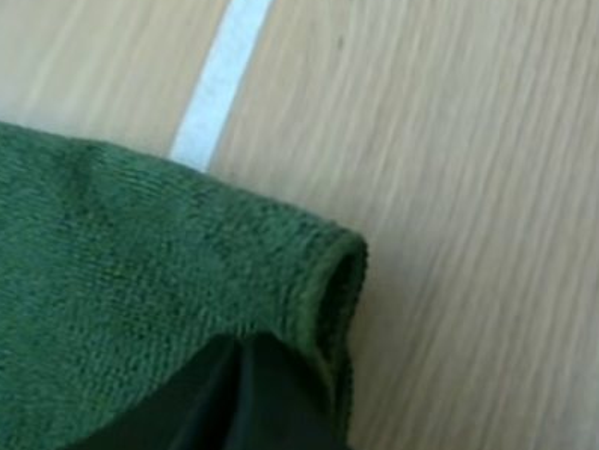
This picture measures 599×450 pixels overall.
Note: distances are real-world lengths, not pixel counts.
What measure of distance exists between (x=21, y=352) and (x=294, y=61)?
100mm

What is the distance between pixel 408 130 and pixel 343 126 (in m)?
0.016

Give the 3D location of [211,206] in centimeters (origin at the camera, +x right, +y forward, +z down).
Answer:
(-1.9, 12.8, -0.4)

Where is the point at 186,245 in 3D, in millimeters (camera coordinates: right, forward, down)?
(-25, 130, 4)

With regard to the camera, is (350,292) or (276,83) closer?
(350,292)

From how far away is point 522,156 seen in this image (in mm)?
131

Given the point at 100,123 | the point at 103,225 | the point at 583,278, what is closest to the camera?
the point at 583,278

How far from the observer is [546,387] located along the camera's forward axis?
11.9 cm

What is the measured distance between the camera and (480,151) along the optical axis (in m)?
0.134

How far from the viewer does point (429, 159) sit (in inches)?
5.38

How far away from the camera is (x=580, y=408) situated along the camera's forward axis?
0.116 m

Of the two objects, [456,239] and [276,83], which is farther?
[276,83]

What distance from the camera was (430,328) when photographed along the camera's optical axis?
12.8cm

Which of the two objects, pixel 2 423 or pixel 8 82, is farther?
pixel 8 82

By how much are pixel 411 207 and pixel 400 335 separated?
0.029m

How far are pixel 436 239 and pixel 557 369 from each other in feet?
0.119

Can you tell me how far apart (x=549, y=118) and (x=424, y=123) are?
28mm

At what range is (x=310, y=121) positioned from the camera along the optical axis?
14.7 cm

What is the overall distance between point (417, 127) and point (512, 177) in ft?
0.082

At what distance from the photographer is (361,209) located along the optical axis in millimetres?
138

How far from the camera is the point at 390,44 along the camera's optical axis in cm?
14.6

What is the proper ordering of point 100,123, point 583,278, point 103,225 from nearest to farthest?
1. point 583,278
2. point 103,225
3. point 100,123

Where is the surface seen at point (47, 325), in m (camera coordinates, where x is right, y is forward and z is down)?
(-0.061, 0.143, 0.024)
